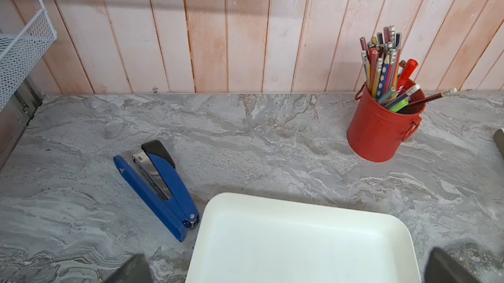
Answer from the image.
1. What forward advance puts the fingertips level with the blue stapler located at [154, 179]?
9.4 inches
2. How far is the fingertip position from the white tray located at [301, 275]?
11.4 inches
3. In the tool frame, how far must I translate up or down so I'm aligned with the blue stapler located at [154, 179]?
Down: 6.9 inches
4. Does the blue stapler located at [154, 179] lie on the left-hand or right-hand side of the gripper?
Left
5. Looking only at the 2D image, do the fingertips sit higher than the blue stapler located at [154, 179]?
No
